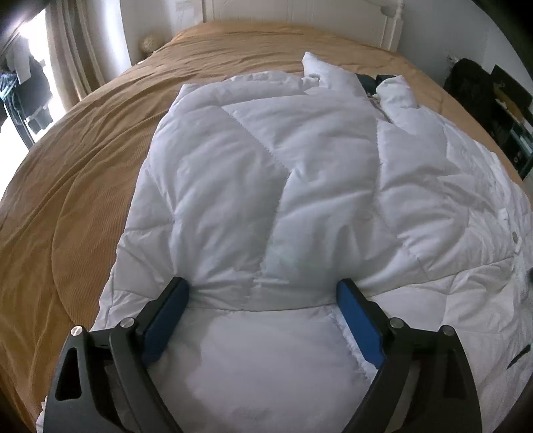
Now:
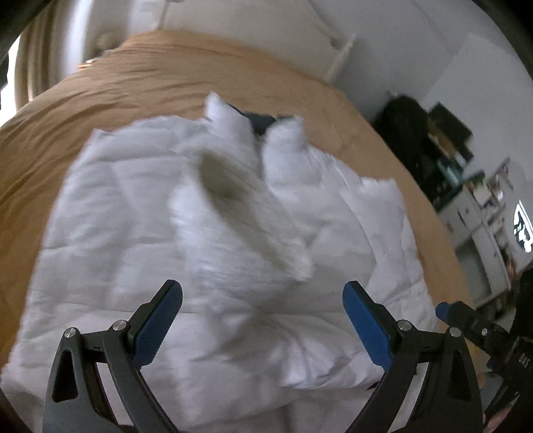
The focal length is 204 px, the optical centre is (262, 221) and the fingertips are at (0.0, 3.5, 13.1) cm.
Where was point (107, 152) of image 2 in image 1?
[210, 97]
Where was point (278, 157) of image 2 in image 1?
[402, 112]
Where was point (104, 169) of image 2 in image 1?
[213, 112]
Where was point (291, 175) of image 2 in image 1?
[421, 129]
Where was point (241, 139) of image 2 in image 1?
[359, 93]
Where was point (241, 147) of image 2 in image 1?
[362, 99]
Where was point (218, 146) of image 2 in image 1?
[339, 96]
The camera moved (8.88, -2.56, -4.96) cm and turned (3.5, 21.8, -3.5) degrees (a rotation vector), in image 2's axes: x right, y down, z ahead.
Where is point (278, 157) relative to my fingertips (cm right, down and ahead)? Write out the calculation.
Match in image 1: (402, 112)
Lens distortion: too large to triangulate
Depth ≈ 33.0 cm
Right of the camera ≈ 2.7 cm
Down from the camera ≈ -10.7 cm
Offset = (right, down, depth) - fingertips = (2.7, -10.7, 33.0) - (0.0, 3.5, 13.1) = (2.7, -14.2, 19.9) cm
Between the fingers? no
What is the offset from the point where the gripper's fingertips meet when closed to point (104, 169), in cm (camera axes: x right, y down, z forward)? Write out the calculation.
Match in image 1: (213, 112)
Lens distortion: too large to triangulate
Depth ≈ 20.3 cm
Right of the camera ≈ -20.8 cm
Down from the camera ≈ -6.9 cm
Offset = (right, down, depth) - fingertips = (-20.8, -6.9, 20.3) - (0.0, 3.5, 13.1) = (-20.8, -10.4, 7.2) cm
Between the fingers? no
